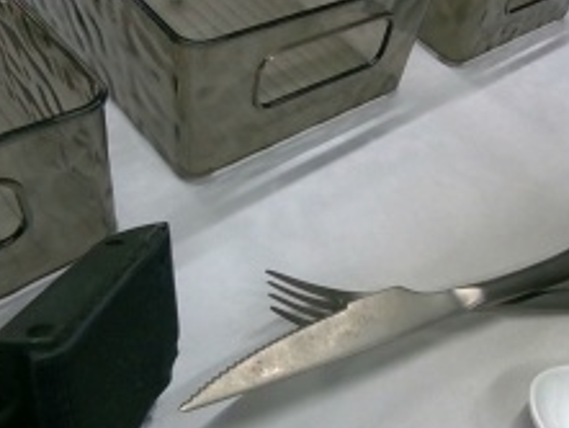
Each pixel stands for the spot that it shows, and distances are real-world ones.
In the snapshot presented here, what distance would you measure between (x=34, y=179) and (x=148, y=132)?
92mm

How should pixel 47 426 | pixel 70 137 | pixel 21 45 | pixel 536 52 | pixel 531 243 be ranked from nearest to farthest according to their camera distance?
pixel 47 426 → pixel 70 137 → pixel 21 45 → pixel 531 243 → pixel 536 52

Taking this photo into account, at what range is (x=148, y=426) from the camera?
0.639ft

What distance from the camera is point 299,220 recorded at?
0.260 meters

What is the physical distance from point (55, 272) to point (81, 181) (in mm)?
45

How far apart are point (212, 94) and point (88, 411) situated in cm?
17.5

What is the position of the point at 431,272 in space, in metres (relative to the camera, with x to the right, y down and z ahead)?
(0.067, 0.026, 0.250)

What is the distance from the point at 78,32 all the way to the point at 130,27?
0.066m

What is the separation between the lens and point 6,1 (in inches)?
8.55

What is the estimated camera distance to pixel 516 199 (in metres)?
0.287

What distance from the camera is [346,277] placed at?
9.57 inches

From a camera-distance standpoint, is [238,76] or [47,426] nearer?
[47,426]

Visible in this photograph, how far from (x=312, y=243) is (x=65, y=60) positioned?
0.122 metres

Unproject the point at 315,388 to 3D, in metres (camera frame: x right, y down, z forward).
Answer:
(0.012, 0.065, 0.210)

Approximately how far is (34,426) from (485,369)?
7.65 inches

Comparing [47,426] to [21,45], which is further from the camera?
[21,45]

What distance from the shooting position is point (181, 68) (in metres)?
0.216

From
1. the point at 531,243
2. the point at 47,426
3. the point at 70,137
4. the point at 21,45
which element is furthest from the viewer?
the point at 531,243

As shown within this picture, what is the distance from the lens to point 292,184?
0.897 ft

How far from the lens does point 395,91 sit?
33.1 centimetres

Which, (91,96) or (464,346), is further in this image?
(464,346)

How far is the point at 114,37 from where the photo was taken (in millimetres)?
253

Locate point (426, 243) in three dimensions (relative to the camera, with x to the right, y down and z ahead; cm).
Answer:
(6.8, 1.4, 26.0)
